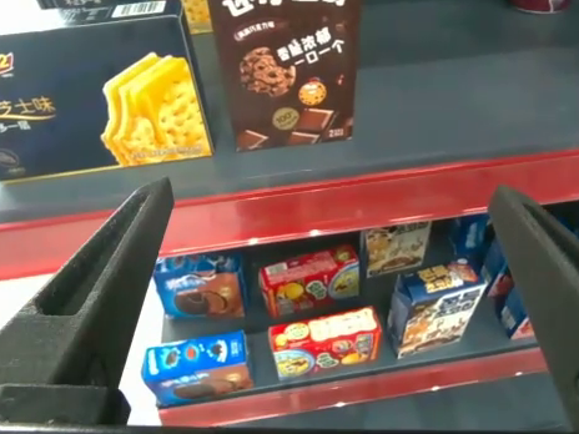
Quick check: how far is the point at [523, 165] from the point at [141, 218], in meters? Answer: roughly 0.29 m
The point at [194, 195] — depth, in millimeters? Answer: I'd estimate 287 mm.
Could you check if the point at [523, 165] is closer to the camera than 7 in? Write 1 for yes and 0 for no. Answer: 0
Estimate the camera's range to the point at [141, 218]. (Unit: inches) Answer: Estimated at 4 in.
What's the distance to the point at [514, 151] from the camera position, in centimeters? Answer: Approximately 30 cm.
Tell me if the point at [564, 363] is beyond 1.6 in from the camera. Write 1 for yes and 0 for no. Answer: 1
